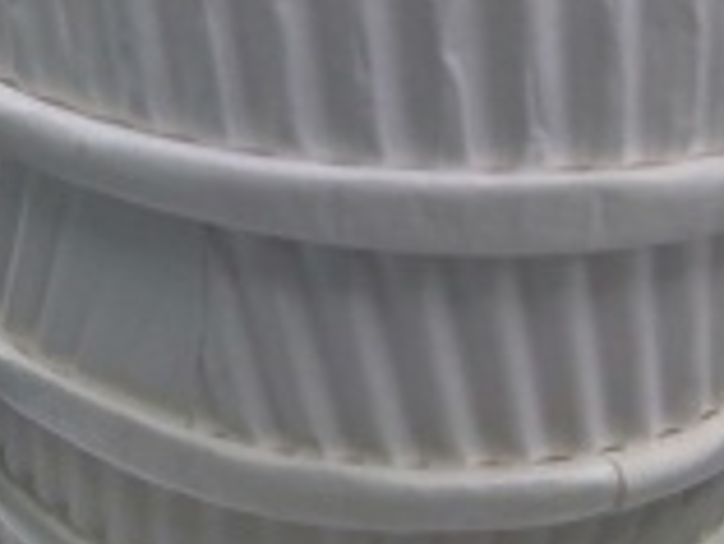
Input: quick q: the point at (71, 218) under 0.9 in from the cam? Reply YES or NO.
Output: NO.
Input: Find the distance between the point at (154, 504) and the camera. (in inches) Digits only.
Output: 2.3
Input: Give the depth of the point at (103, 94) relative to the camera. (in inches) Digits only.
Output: 1.8
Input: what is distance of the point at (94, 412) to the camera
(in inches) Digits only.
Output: 2.1
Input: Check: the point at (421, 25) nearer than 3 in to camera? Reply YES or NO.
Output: YES.
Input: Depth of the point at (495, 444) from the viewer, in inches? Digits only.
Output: 2.1
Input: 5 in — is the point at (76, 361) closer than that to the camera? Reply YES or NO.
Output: YES.
